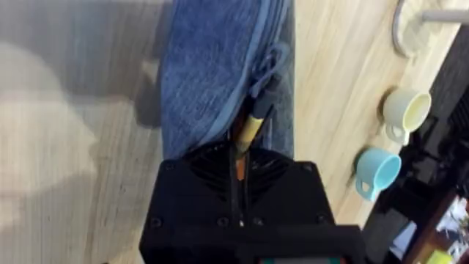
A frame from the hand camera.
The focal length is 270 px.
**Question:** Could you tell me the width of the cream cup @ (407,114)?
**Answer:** Around 6.4 centimetres

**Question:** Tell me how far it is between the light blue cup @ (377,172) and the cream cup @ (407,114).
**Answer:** Around 9.4 centimetres

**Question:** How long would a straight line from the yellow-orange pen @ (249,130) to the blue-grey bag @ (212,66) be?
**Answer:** Around 4.9 centimetres

